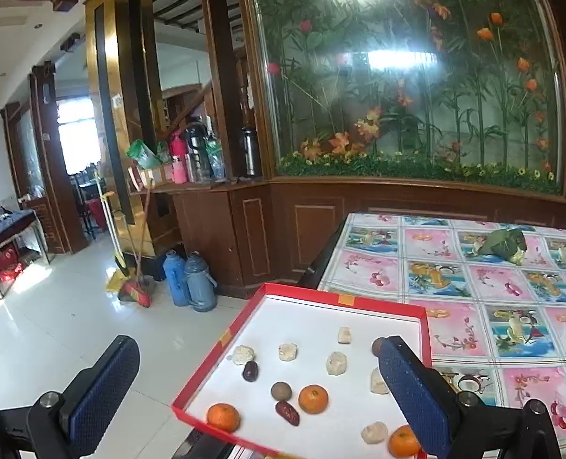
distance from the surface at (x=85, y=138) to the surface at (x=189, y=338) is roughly 3.91 m
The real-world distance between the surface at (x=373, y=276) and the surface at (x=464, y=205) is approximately 1.09 m.
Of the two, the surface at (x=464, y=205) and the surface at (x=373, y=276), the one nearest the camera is the surface at (x=373, y=276).
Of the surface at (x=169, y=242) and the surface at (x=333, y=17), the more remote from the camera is the surface at (x=169, y=242).
